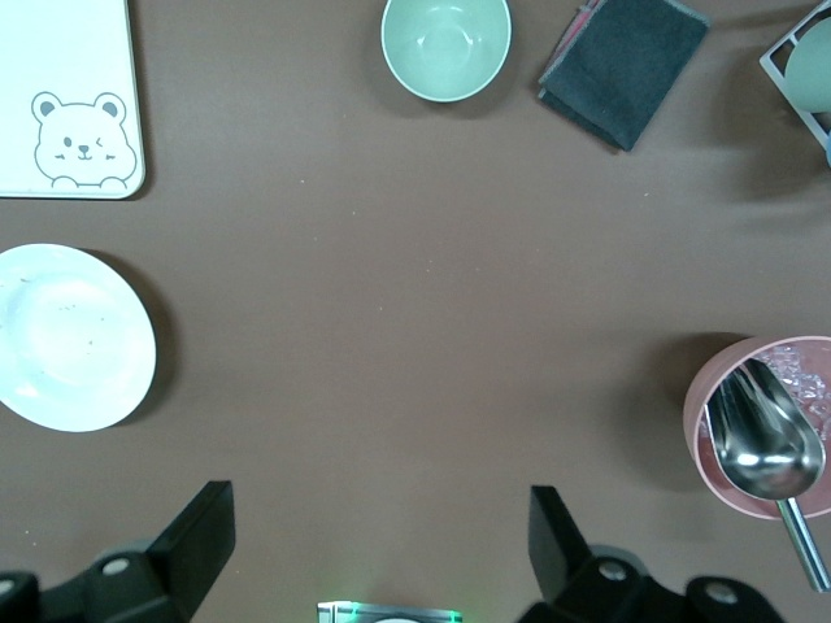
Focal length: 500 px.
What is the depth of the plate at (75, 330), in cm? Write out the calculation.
Real size ≈ 21.7 cm
Edges: (77, 251), (77, 431)
Size in pixels = 431 - 251 = 180 px
Depth = focal length × real size / size in pixels = 500 × 21.7 / 180 = 60.3 cm
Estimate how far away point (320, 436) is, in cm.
61.9
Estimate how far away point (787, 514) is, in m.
0.488
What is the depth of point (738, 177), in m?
0.526
